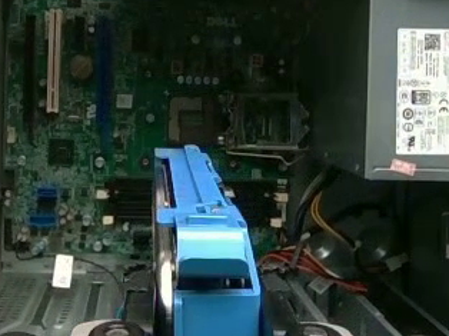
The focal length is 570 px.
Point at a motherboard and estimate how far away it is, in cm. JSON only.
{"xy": [135, 67], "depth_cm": 48.2}
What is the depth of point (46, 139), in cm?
48.0
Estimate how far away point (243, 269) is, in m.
0.136
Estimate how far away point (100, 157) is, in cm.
48.0
